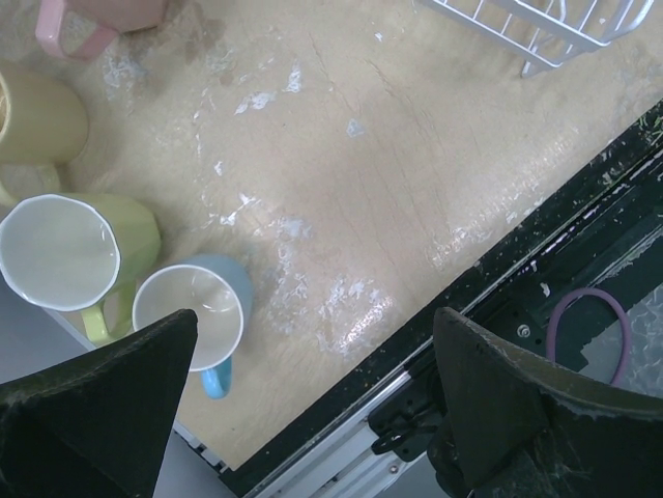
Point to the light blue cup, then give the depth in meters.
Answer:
(220, 320), 0.401 meters

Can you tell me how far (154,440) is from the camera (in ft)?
0.369

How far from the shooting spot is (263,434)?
43.0 centimetres

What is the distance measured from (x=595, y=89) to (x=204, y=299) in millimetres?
432

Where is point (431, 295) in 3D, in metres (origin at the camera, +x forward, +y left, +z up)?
(0.412, -0.097, -0.043)

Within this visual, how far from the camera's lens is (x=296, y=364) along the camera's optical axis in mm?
418

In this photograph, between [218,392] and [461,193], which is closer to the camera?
[218,392]

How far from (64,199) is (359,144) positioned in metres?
0.245

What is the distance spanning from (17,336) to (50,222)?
165 millimetres

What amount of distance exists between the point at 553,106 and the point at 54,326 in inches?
21.46

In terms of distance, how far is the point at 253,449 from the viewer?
0.432 metres

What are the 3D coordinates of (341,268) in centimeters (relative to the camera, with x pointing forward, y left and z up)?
(40.3, -0.5, -1.6)

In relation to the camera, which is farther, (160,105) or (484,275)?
(484,275)

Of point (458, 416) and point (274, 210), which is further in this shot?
point (274, 210)

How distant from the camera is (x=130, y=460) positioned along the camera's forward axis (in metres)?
0.099

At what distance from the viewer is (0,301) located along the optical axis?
0.386 metres

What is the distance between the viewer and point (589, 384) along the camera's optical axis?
80 millimetres

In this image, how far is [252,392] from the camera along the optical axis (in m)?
0.421
